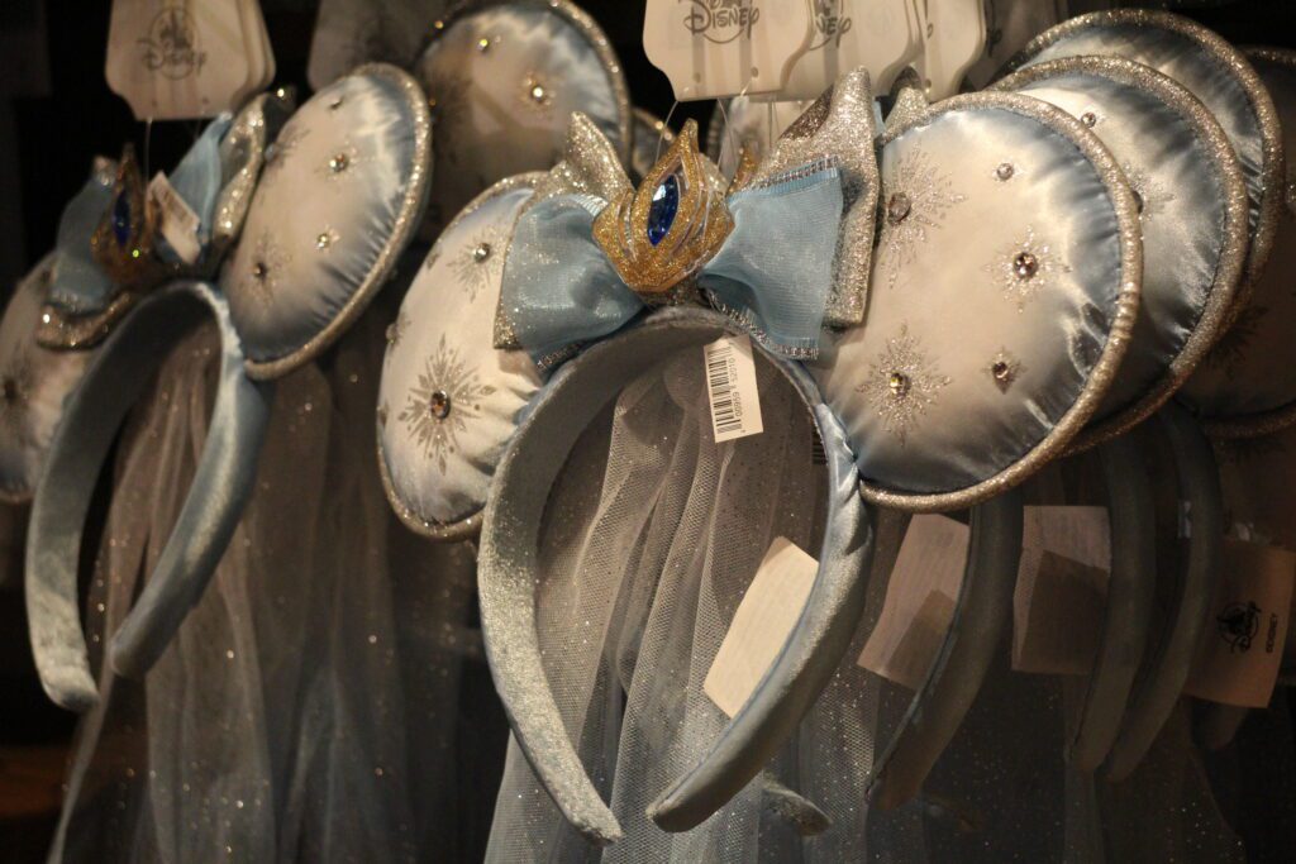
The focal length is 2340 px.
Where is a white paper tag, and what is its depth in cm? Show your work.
Position in the image: (918, 600)
Opposite edges: (892, 681), (947, 516)
Apparent span = √((947 − 892)² + (681 − 516)²) = 174 px
Real span ≈ 5.0 cm
Depth = focal length × real span ÷ apparent span = 2340 × 5.0 ÷ 174 = 67.2 cm
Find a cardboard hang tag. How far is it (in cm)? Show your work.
Position in the image: (761, 625)
Opposite edges: (719, 709), (799, 548)
Apparent span = √((799 − 719)² + (709 − 548)²) = 180 px
Real span ≈ 5.0 cm
Depth = focal length × real span ÷ apparent span = 2340 × 5.0 ÷ 180 = 65.0 cm
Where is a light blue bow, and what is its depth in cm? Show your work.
Position in the image: (734, 280)
Opposite edges: (500, 290), (834, 249)
Apparent span = √((834 − 500)² + (290 − 249)²) = 337 px
Real span ≈ 9.3 cm
Depth = focal length × real span ÷ apparent span = 2340 × 9.3 ÷ 337 = 64.6 cm
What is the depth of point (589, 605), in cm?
70.6
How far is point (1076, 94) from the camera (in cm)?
63.1
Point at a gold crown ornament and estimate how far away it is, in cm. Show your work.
Position in the image: (667, 220)
Opposite edges: (627, 283), (744, 154)
Apparent span = √((744 − 627)² + (283 − 154)²) = 174 px
Real span ≈ 4.9 cm
Depth = focal length × real span ÷ apparent span = 2340 × 4.9 ÷ 174 = 65.9 cm
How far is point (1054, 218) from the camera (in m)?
0.596
